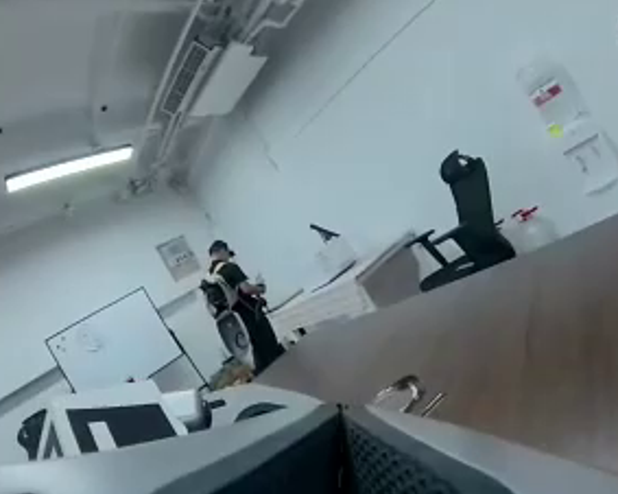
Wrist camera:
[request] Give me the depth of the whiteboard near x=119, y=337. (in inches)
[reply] 135.9 in.
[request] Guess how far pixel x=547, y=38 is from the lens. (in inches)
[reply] 61.0 in.
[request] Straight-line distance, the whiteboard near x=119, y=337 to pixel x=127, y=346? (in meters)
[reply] 0.138 m.
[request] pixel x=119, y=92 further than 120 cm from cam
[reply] Yes.
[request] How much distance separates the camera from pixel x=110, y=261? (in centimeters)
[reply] 390.6 cm.
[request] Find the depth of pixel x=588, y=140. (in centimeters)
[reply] 148.1 cm.
